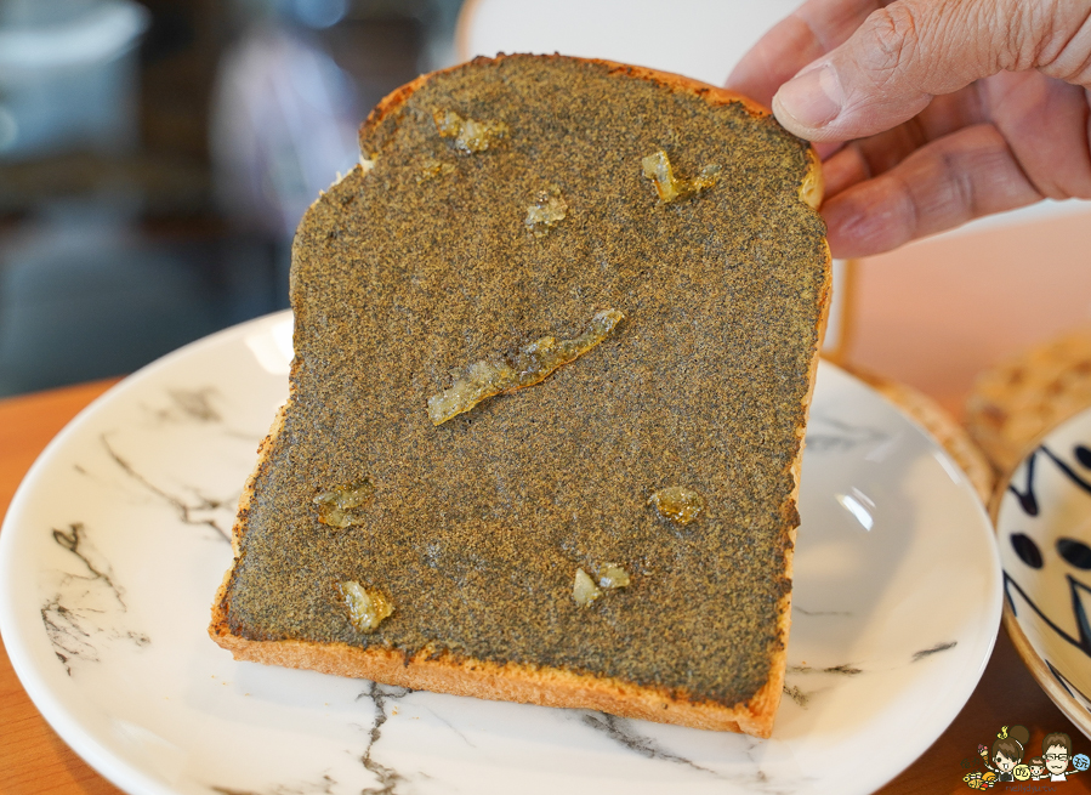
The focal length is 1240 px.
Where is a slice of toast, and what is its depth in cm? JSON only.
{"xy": [545, 401], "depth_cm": 23.3}
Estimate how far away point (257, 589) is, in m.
0.227
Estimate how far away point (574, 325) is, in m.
0.236
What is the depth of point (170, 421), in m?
0.288
